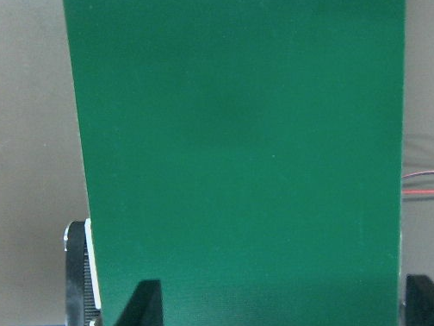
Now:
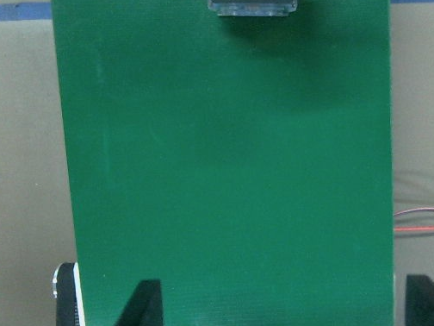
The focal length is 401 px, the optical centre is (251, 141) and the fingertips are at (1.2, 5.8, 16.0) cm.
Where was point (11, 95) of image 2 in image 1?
[17, 54]
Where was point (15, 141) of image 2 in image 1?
[22, 101]
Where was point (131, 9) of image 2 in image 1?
out of view
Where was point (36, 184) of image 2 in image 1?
[44, 145]
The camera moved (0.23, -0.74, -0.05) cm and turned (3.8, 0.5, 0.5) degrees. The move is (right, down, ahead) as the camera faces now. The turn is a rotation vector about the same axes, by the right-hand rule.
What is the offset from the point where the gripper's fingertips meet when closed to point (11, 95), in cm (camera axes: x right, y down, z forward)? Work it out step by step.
Same point in image 1: (17, 54)
Lens distortion: small
Without the rotation = (17, 54) rotated by (-3.8, -0.5, -0.5) degrees = (14, 83)
Shift in y = 83 − 95 = -12 px
Pixels from centre = 83 − 141 = -58 px
Depth = (focal length × move down − pixels from centre × move ahead) / shift = (401 × (-0.74) − (-58) × (-0.05)) / (-12) = (-296.74 − 2.9) / (-12) = -299.64 / (-12) = 25.0 cm
Right of the camera = (x − centre x) × depth / focal length = (11 − 251) × 25.0 / 401 = -15.0 cm
Down from the camera = (y − centre y) × depth / focal length = (95 − 141) × 25.0 / 401 = -2.9 cm
Offset = (right, down, depth) − fingertips = (-15.0, -2.9, 25.0) − (1.2, 5.8, 16.0) = (-16.2, -8.7, 9.0) cm
Is that point where the fingertips would close? no
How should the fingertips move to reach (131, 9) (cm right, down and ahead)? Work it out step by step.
Same point in image 1: out of view, so can't triangulate
Depth by eye ≈ 17.4 cm
Right of the camera = (x − centre x) × depth / focal length = (131 − 251) × 17.4 / 401 = -5.2 cm
Down from the camera = (y − centre y) × depth / focal length = (9 − 141) × 17.4 / 401 = -5.7 cm
Offset = (right, down, depth) − fingertips = (-5.2, -5.7, 17.4) − (1.2, 5.8, 16.0) = (-6.4, -11.5, 1.4) cm
Is that point where the fingertips would close? no
